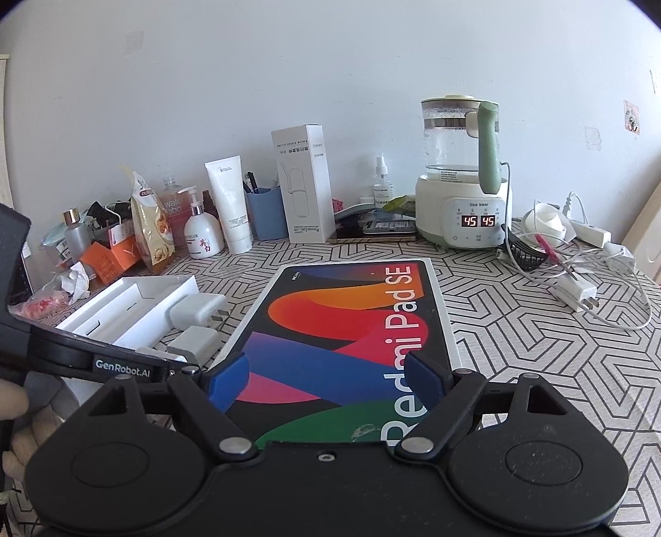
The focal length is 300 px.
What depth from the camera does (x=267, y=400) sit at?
182 mm

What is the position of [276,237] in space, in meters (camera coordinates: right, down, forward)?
(-0.103, -0.103, 0.634)

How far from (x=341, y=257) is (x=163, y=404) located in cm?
43.0

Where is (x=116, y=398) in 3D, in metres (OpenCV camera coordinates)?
(-0.060, 0.032, 0.069)

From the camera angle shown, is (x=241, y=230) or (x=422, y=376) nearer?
(x=422, y=376)

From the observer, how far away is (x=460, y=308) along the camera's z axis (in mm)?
316

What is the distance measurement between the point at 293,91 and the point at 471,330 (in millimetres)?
575

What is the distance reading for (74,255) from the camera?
1.673 feet

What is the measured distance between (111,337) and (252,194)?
382 millimetres

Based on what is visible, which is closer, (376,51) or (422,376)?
(422,376)

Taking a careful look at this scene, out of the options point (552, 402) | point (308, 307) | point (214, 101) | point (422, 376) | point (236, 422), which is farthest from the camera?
point (214, 101)

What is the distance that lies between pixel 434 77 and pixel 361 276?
0.503 metres

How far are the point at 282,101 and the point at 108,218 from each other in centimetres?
50.9

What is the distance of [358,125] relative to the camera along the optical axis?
57.5cm

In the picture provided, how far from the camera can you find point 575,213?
0.491 metres

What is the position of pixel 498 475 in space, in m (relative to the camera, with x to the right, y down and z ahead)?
(0.033, 0.036, 0.044)

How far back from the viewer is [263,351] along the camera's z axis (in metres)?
0.229

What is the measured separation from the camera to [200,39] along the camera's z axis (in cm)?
50.5

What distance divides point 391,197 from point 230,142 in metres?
0.377

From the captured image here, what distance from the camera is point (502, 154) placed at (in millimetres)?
548

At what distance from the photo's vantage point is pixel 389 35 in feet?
1.561

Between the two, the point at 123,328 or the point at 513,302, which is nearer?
the point at 513,302

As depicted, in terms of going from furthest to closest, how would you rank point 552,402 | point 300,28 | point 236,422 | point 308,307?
1. point 300,28
2. point 308,307
3. point 236,422
4. point 552,402
